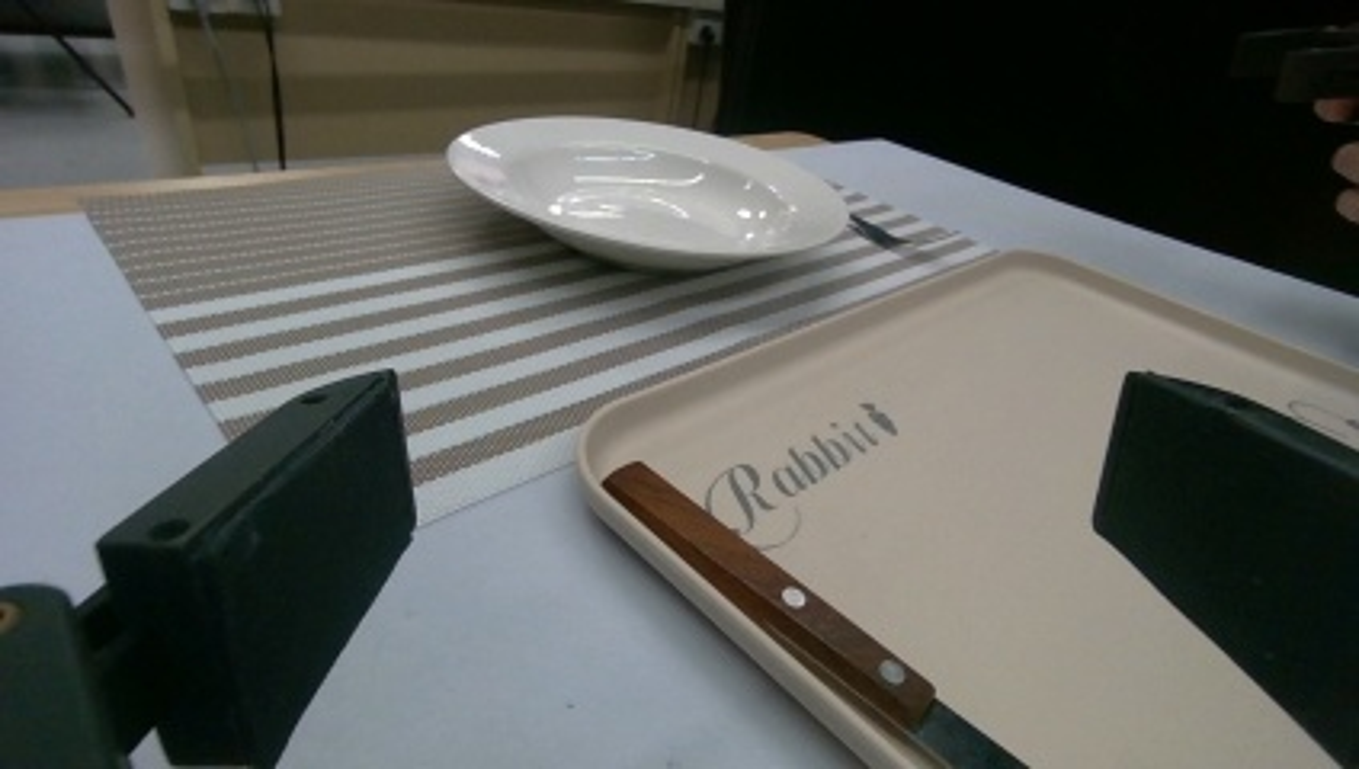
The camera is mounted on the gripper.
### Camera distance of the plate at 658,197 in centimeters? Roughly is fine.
43 centimeters

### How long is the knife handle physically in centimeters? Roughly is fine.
10 centimeters

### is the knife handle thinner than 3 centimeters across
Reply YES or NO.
YES

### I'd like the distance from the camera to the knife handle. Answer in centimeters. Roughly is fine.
16 centimeters

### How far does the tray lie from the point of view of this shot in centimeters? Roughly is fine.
30 centimeters

